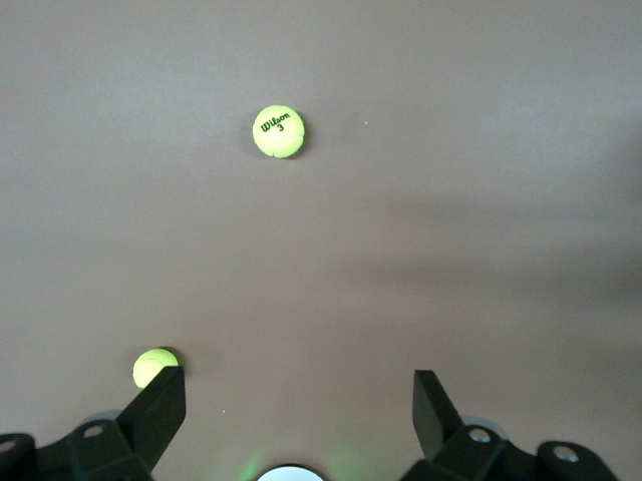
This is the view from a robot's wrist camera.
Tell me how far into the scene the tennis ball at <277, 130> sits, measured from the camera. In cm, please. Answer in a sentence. The distance between the lens and the tennis ball at <277, 130> is 50.7cm.
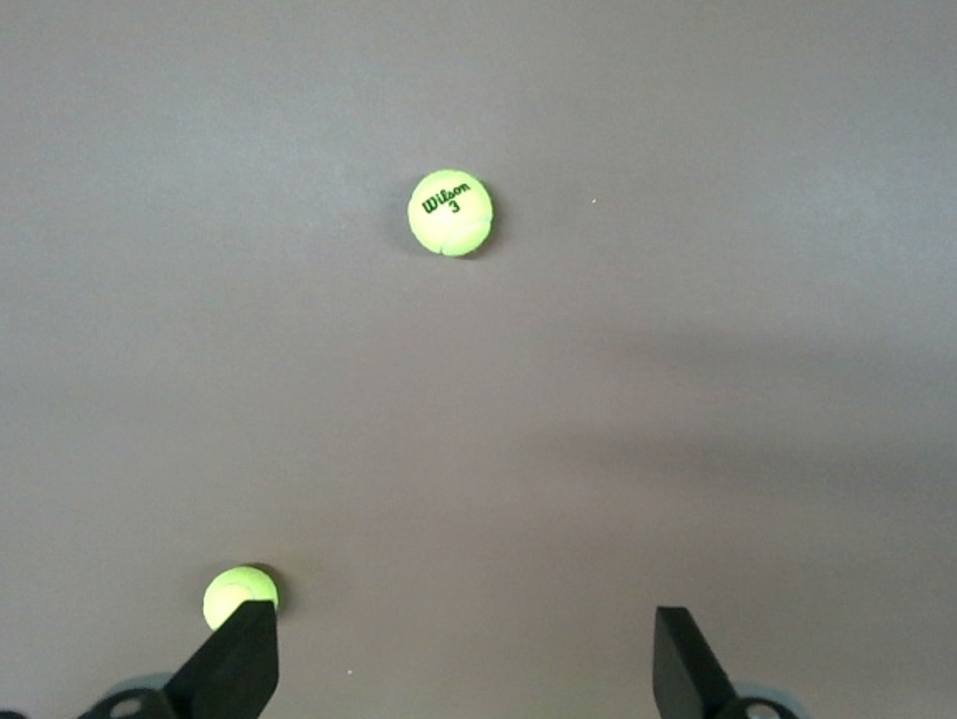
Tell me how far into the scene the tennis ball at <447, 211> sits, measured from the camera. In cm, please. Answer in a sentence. The distance between the lens and the tennis ball at <447, 211> is 51.2cm.
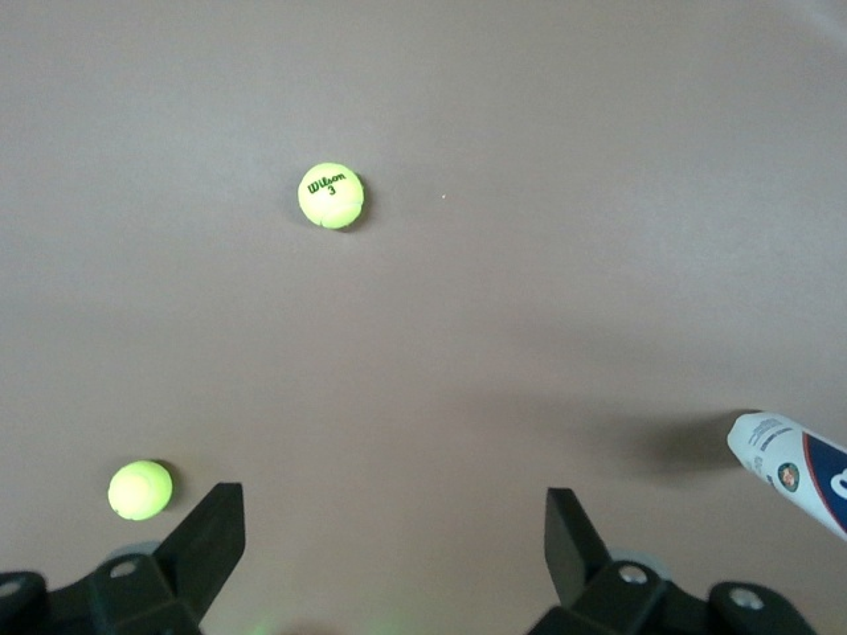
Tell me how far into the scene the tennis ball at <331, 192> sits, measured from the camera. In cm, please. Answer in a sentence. The distance between the lens and the tennis ball at <331, 192> is 53.3cm.
